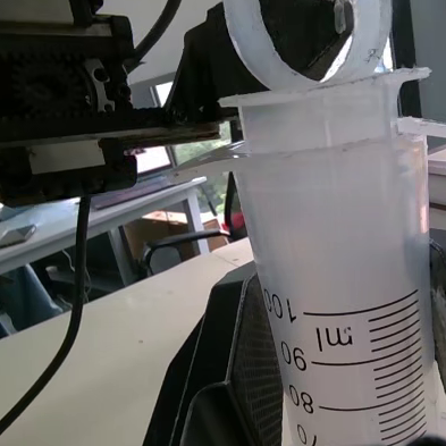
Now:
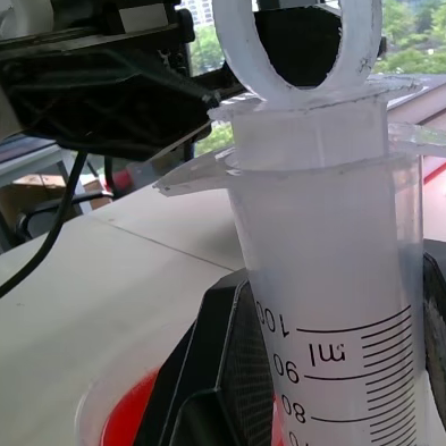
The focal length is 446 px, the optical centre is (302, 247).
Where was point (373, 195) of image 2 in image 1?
moved
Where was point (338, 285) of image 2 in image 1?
moved
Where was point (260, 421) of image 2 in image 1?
on the gripper
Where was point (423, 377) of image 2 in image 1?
on the gripper
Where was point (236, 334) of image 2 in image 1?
on the gripper
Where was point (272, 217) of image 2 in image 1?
moved
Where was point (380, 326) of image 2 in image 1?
moved
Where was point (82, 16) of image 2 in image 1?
out of view
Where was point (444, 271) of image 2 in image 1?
on the gripper
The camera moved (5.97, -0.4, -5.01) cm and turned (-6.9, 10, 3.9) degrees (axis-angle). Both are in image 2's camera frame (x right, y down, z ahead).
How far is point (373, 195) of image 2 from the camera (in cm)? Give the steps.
Same point in image 1: it moved, so can't triangulate
Estimated depth ≈ 7.2 cm
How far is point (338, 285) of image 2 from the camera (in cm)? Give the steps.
Same point in image 1: it moved, so can't triangulate
Estimated depth ≈ 7.6 cm
